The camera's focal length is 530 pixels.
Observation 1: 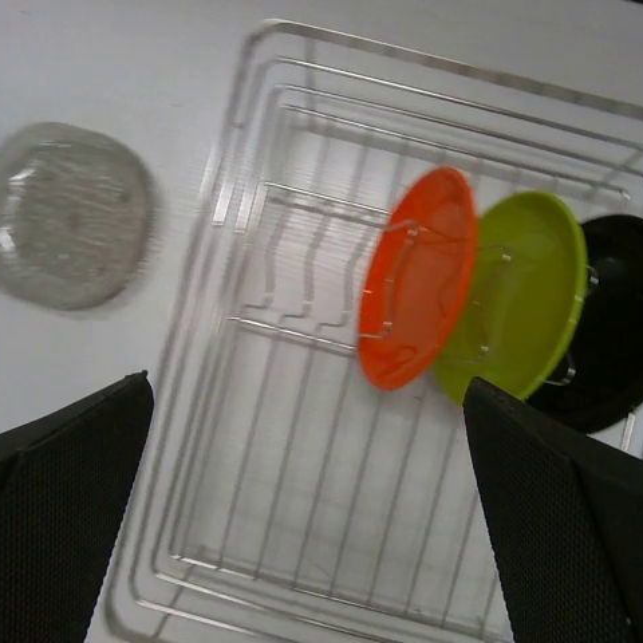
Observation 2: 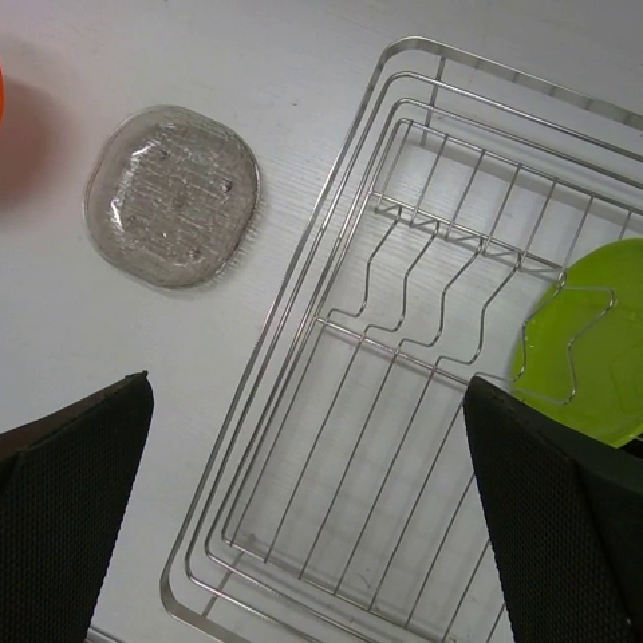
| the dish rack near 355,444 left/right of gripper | Right |
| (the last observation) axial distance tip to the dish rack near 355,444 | 11.9 cm |
